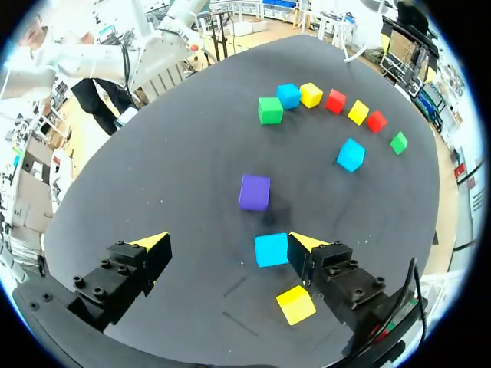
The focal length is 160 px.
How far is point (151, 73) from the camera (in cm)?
41.9
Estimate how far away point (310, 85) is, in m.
0.22
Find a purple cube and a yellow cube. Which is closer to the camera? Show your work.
Purple cube: at (255, 189), depth ≈ 16.1 cm
Yellow cube: at (295, 303), depth ≈ 11.3 cm
Comparison: 11.3 < 16.1
Closer: yellow cube
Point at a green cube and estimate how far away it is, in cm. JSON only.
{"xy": [270, 109], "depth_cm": 20.4}
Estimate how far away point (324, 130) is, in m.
0.22
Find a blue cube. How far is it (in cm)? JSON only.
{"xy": [350, 157], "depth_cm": 17.3}
